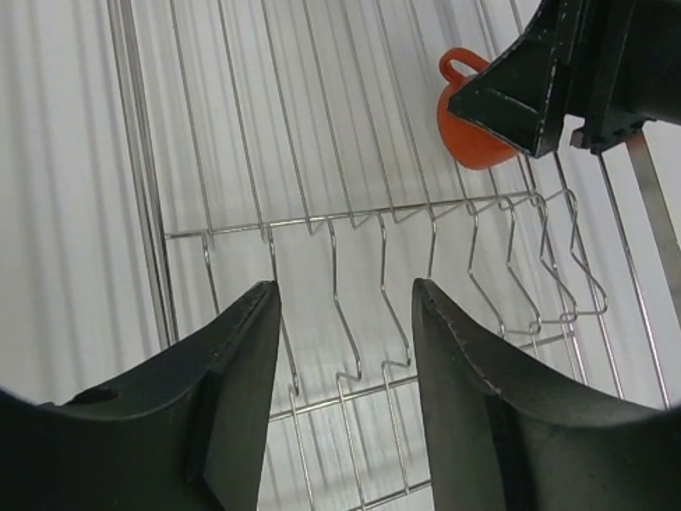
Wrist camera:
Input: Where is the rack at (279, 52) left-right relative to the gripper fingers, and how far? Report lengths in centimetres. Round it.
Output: 5 left
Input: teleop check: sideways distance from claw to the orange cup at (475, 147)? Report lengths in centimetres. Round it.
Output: 8 right
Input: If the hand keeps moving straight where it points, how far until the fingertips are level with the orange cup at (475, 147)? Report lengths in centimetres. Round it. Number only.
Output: 18
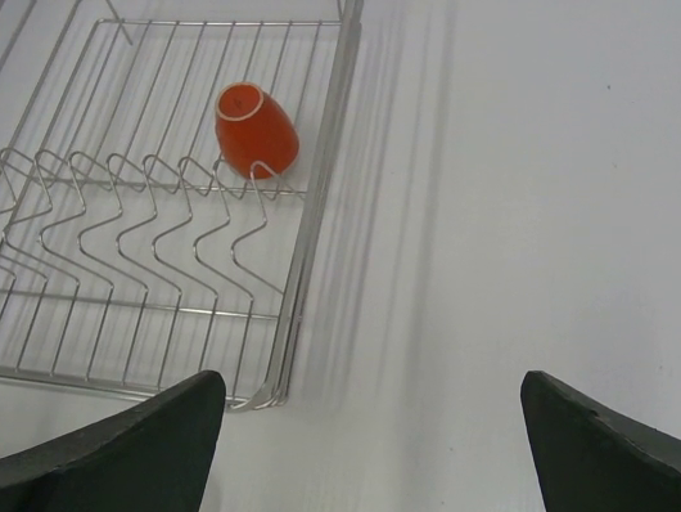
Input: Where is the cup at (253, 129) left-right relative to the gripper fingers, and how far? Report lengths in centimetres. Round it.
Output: 9 left
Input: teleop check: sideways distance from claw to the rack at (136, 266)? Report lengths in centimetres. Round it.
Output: 21 left
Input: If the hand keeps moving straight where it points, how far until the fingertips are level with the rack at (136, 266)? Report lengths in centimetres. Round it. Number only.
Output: 23
